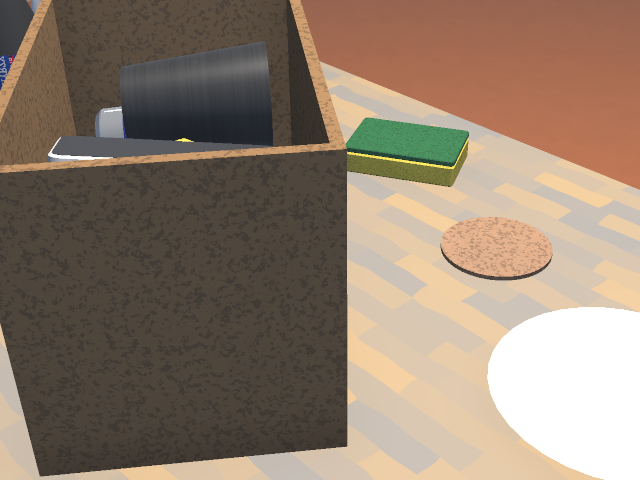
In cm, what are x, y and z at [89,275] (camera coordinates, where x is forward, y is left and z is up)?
(51.2, 12.9, -2.0)

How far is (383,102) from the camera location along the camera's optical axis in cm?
107.3

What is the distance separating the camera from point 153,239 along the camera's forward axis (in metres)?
0.504

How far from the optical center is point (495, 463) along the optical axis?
592 millimetres

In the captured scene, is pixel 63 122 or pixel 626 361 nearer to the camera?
pixel 626 361

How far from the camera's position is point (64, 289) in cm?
51.5

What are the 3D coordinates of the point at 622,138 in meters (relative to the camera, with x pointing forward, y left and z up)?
(2.505, -0.828, 0.278)

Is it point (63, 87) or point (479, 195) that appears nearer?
point (63, 87)

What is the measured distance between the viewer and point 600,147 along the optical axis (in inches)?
96.94

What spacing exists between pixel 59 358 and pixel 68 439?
0.214 feet

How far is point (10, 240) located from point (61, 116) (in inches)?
9.70

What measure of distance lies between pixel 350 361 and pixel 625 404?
0.641 feet

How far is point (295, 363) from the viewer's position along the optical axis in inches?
22.18

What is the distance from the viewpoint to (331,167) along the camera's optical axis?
0.493m

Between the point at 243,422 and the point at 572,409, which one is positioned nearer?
the point at 243,422

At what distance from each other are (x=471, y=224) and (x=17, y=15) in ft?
1.544

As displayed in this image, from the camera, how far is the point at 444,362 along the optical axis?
2.221 feet

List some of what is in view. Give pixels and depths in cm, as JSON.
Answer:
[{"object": "coaster", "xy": [496, 248], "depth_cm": 79.8}]
